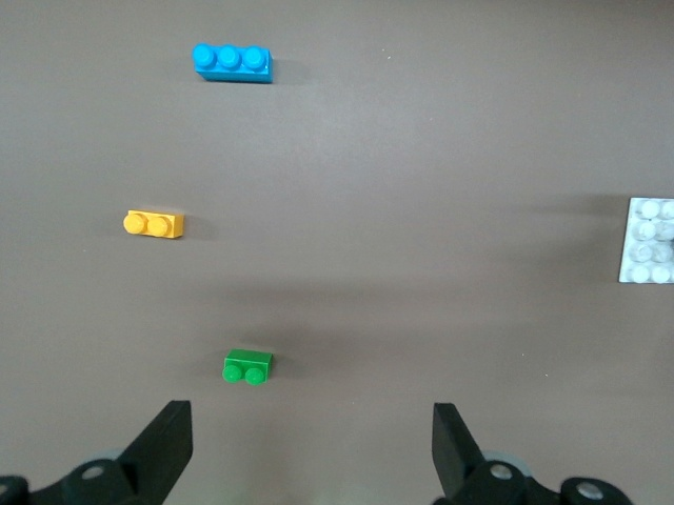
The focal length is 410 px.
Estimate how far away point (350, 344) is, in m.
0.627
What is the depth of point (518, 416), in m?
0.654
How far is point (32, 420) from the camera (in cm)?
63.3
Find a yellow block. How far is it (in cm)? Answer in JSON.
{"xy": [139, 221], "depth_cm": 54.0}
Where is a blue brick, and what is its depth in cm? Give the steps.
Pixel: (233, 63)
Endpoints: (193, 61), (272, 64)
Apparent size = √((272 - 193)² + (64 - 61)²) = 79 px
Physical size ≈ 9.9 cm
Depth = focal length × physical size / apparent size = 410 × 9.9 / 79 = 51.4 cm
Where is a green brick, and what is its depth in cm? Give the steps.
Pixel: (251, 365)
Endpoints: (224, 364), (270, 369)
Apparent size = √((270 - 224)² + (369 - 364)²) = 46 px
Physical size ≈ 6.6 cm
Depth = focal length × physical size / apparent size = 410 × 6.6 / 46 = 58.8 cm
